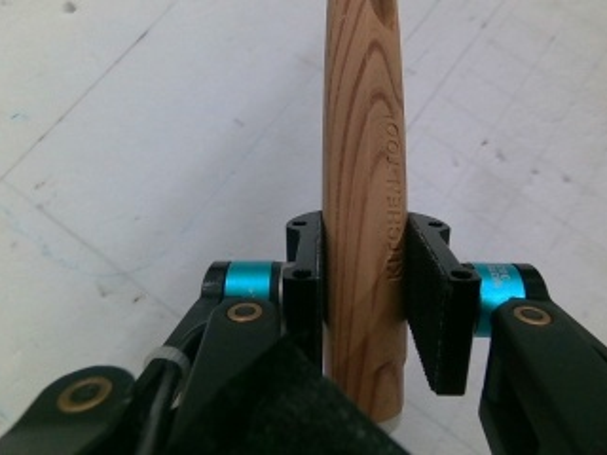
Which of the two, pixel x=80, y=353 or pixel x=344, y=236, is further from the camera?
pixel x=80, y=353
Which of the two, pixel x=139, y=349 or pixel x=448, y=323, is further from the camera?
pixel x=139, y=349
Which of the two, pixel x=393, y=141 or pixel x=143, y=82, is further from the camera?
pixel x=143, y=82
